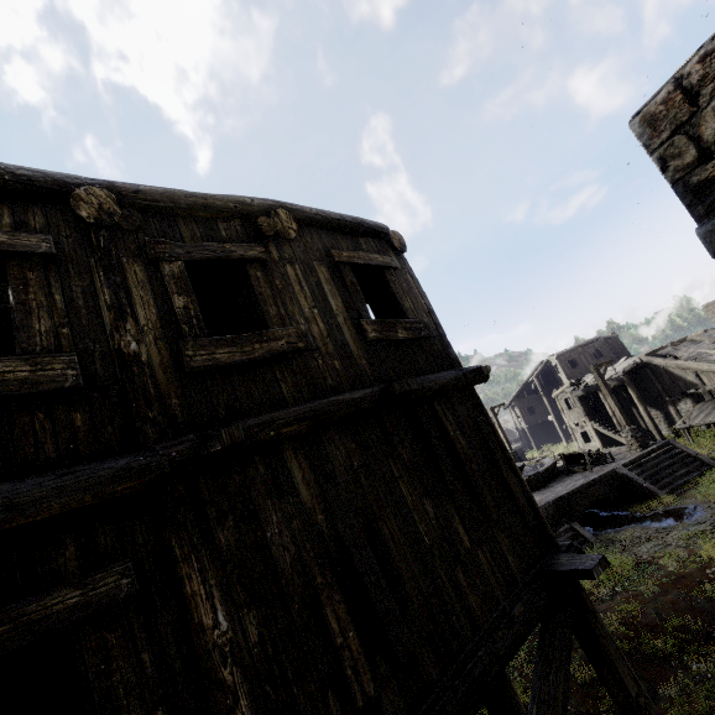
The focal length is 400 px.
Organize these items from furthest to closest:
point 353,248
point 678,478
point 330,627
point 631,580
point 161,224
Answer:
point 678,478, point 631,580, point 353,248, point 161,224, point 330,627

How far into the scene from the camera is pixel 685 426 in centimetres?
2401

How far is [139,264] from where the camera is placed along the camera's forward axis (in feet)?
12.3

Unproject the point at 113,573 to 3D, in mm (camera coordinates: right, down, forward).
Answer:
(-1583, 1389, 2480)

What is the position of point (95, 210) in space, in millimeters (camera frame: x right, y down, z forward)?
(-2480, -1385, 3640)

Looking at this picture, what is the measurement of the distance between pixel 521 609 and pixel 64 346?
5316 mm

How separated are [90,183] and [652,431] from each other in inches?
1279

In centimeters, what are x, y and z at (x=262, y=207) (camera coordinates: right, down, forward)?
(-124, -194, 505)

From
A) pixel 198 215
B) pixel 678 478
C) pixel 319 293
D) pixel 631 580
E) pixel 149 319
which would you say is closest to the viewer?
pixel 149 319

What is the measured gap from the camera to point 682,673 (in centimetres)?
873

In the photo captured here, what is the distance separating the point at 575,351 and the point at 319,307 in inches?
1658

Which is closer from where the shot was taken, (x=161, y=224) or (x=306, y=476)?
(x=306, y=476)

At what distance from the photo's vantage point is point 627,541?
14828 mm

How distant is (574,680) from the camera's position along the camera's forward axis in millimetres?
9052

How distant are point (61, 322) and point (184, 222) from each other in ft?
5.89

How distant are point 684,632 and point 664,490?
31.4 feet

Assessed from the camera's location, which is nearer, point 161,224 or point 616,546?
point 161,224

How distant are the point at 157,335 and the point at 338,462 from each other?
2099 mm

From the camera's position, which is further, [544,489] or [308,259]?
[544,489]

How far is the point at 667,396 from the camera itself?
2756 cm

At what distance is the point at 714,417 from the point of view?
2282cm

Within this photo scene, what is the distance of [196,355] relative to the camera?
11.7 feet

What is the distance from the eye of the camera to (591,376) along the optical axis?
30815 millimetres
